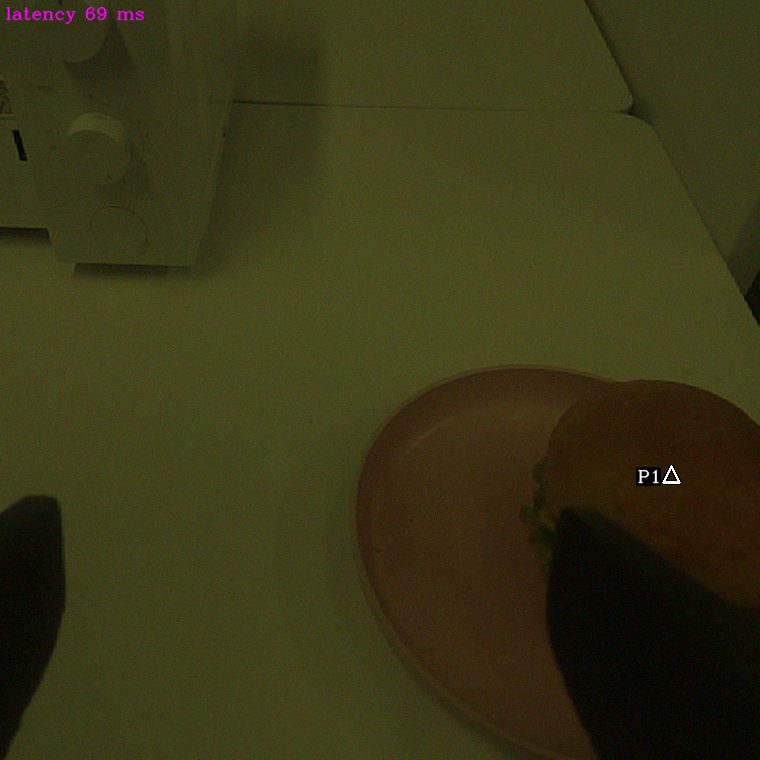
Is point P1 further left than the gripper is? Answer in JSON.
{"answer": false}

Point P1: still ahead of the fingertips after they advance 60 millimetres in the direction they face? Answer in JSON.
{"answer": true}

